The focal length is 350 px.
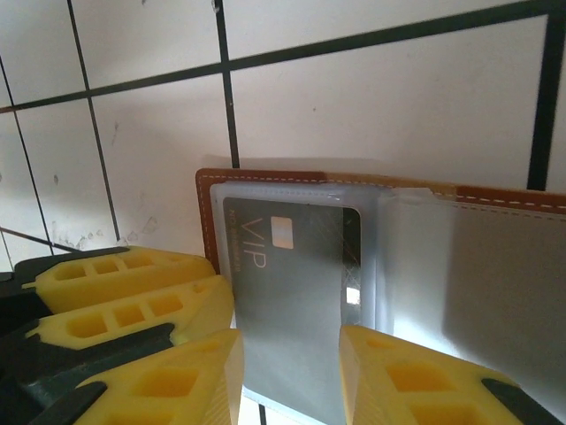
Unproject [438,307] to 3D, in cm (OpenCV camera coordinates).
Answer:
(4.9, 2.9, 10.9)

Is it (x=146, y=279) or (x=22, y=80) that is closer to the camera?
(x=146, y=279)

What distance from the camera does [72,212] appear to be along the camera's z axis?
23.3 centimetres

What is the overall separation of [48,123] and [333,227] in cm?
20.9

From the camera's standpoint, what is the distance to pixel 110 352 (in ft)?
0.30

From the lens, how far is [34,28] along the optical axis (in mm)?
199

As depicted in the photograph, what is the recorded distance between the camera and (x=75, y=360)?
8.9 centimetres

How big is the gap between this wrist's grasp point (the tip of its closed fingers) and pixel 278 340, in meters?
0.04

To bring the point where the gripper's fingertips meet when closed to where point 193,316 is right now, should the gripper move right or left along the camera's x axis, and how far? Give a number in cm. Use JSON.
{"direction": "left", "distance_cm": 3.0}

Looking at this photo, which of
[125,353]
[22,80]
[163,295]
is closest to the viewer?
[125,353]

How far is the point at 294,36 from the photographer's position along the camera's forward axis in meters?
0.11

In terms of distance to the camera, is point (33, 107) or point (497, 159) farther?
point (33, 107)

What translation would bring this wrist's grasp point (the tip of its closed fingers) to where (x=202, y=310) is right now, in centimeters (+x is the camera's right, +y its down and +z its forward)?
(-2.9, -0.3, 2.3)

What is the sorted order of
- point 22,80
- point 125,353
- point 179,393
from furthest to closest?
1. point 22,80
2. point 125,353
3. point 179,393

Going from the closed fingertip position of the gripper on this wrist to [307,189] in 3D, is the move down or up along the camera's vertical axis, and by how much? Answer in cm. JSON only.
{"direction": "up", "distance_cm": 4.3}

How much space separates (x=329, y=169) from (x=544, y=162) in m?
0.06

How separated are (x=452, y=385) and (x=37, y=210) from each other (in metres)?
0.30

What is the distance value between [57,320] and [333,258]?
0.09 meters

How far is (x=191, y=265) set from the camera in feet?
0.47

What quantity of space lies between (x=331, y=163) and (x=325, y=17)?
0.04 m

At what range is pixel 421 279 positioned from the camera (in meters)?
0.11

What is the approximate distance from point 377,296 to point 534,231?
0.04 metres

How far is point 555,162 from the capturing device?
0.275 feet

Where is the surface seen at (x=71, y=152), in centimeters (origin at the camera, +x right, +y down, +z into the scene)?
(-13.0, -3.9, 21.3)

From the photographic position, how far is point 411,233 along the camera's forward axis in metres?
0.11

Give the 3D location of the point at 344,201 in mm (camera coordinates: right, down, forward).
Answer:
(19, -4, 105)

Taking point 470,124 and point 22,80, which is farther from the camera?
point 22,80
